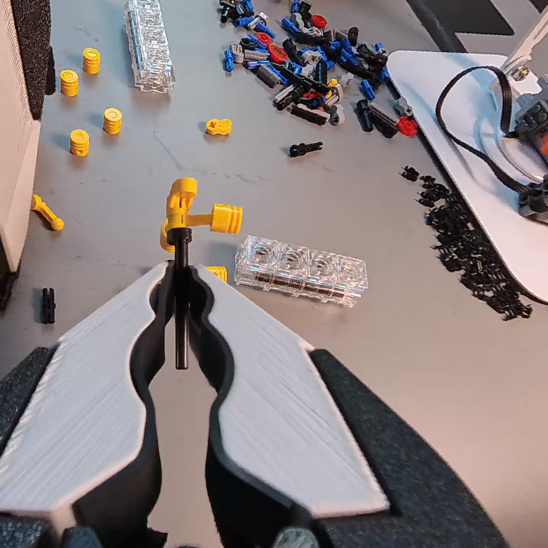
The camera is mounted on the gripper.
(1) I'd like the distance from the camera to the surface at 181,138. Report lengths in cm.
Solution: 25.1 cm.
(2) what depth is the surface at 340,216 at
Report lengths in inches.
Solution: 10.7 in.
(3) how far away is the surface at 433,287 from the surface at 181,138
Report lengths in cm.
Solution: 17.3 cm.
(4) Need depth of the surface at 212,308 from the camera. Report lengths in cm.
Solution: 11.1 cm.
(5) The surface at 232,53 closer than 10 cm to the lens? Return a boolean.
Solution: False
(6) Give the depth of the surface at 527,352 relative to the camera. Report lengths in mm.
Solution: 277 mm.
